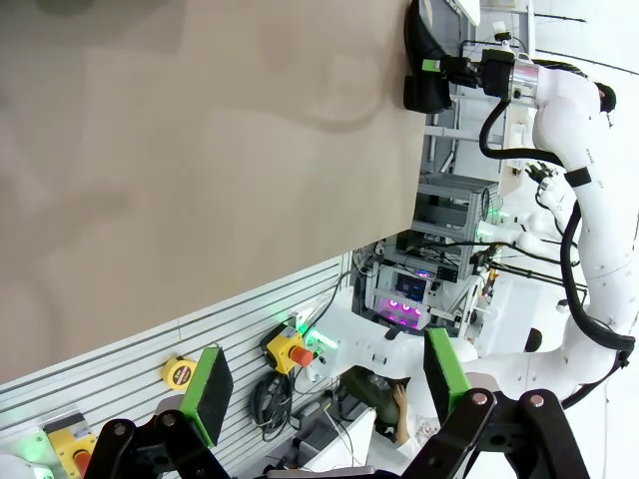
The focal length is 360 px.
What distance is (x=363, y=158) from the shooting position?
660mm

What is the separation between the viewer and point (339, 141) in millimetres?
586

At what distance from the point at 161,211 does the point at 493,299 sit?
2689mm

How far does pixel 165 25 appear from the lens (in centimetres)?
29.7

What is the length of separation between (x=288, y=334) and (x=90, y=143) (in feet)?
1.921

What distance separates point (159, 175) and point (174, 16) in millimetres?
171

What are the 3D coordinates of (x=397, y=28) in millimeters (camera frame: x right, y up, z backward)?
(155, 447, -646)

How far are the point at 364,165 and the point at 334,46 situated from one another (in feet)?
0.761

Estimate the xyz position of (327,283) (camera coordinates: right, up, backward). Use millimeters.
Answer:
(14, -98, -915)

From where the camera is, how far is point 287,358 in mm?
749

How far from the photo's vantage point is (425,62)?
2.130 ft

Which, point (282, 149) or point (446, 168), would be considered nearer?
point (282, 149)

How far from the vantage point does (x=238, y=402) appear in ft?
2.453

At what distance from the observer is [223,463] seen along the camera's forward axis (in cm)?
76.3

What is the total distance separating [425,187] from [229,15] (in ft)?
7.355

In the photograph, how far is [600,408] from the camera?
83.44 inches

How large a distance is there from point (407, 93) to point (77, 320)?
2.369 ft

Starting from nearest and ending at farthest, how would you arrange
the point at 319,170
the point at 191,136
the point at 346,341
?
1. the point at 191,136
2. the point at 319,170
3. the point at 346,341

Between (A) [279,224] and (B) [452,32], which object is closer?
(A) [279,224]

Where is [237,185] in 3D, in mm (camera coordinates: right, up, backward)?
(-106, 75, -439)

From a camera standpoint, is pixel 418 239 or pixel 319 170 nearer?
pixel 319 170

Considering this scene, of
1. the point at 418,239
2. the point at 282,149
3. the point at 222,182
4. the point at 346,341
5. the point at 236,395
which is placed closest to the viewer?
the point at 222,182

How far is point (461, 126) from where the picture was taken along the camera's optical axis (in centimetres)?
357.0
